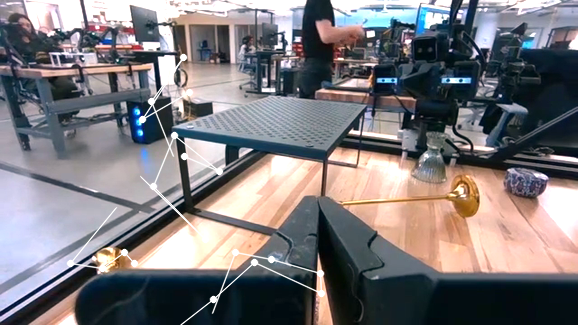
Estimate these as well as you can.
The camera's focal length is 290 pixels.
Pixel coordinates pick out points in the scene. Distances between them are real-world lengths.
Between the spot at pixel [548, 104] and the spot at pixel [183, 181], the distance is 2.1 m.
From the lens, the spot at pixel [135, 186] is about 2.3 m away.
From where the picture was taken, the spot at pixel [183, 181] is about 0.4 m away.
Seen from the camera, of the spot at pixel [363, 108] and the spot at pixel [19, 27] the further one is the spot at pixel [19, 27].
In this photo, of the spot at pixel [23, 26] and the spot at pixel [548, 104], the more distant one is the spot at pixel [23, 26].
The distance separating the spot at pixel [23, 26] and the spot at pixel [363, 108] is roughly 3.3 m.
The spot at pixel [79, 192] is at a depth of 2.2 m.
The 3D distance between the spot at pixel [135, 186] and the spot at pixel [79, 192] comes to 0.4 m.
